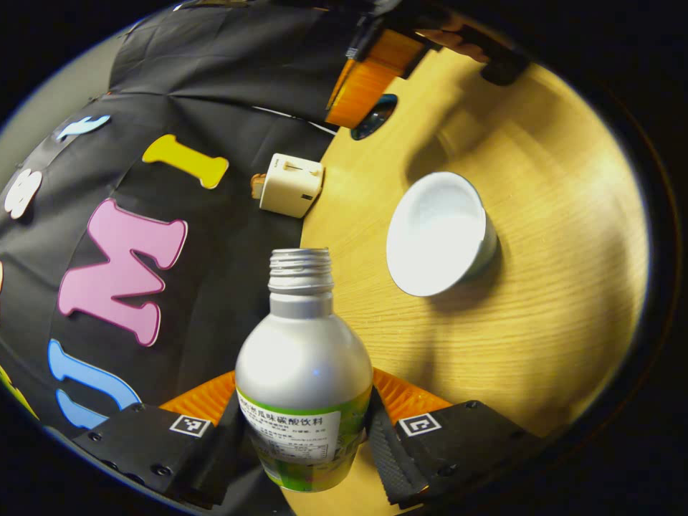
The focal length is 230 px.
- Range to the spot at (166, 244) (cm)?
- around 44 centimeters
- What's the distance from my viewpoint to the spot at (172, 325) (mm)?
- around 388 millimeters
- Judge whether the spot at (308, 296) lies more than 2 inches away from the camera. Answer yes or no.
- yes
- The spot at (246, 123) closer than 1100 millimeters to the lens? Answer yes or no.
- yes
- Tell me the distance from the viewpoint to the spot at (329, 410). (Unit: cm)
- around 7 centimeters
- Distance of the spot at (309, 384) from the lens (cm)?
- around 7 centimeters
